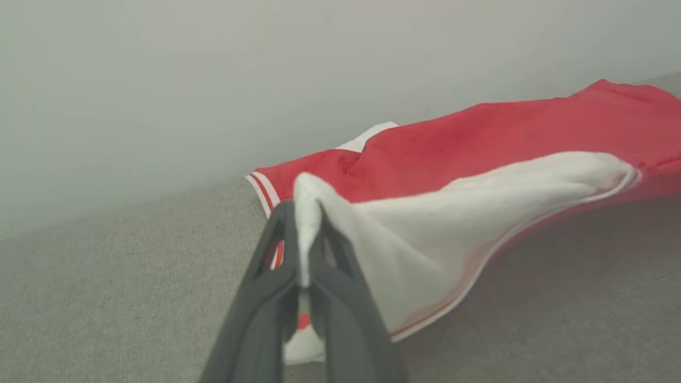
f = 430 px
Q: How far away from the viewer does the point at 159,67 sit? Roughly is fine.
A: Measured from the camera, the point at 159,67 is 48 cm away.
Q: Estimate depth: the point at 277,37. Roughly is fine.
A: From the viewpoint of this photo, the point at 277,37 is 50 cm away.
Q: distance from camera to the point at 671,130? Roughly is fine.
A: Measured from the camera, the point at 671,130 is 37 cm away.
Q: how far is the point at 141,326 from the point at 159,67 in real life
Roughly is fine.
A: The actual distance between the point at 159,67 and the point at 141,326 is close to 32 cm.
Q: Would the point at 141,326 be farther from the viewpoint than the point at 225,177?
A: No
